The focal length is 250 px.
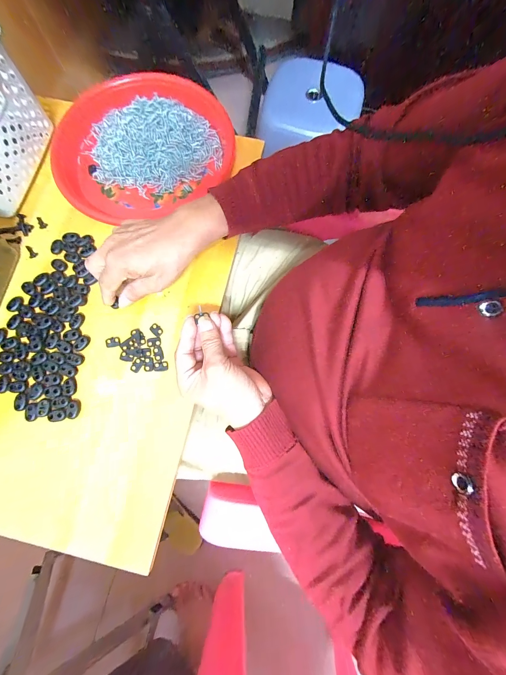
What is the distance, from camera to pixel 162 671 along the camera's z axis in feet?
1.68

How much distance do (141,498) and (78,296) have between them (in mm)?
266

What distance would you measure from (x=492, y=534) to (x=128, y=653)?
804mm

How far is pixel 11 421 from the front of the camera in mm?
307

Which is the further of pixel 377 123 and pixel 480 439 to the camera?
pixel 377 123

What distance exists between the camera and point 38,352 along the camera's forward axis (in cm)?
32.1

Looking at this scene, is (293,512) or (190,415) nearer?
(293,512)

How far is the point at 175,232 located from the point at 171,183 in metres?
0.14

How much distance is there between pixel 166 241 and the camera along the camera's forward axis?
11.08 inches

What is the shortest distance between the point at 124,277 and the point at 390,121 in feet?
1.08

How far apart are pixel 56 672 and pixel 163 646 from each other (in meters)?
0.20

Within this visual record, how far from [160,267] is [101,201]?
6.94 inches

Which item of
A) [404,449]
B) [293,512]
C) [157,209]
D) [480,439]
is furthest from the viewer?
[157,209]

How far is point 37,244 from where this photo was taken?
14.02 inches

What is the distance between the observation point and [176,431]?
1.100 feet

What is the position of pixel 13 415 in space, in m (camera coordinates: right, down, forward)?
(-0.293, 0.095, 0.309)

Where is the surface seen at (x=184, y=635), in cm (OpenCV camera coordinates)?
(-16.1, 70.1, 59.5)

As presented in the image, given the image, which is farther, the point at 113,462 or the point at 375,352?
the point at 113,462

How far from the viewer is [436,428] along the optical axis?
157 millimetres

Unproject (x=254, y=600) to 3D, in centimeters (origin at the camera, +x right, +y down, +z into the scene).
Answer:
(0.4, 70.8, 68.2)

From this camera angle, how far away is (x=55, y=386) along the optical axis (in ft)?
1.03

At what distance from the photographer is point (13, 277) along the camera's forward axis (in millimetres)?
346

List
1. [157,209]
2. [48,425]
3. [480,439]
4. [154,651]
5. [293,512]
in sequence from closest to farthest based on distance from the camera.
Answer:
[480,439] → [293,512] → [48,425] → [157,209] → [154,651]
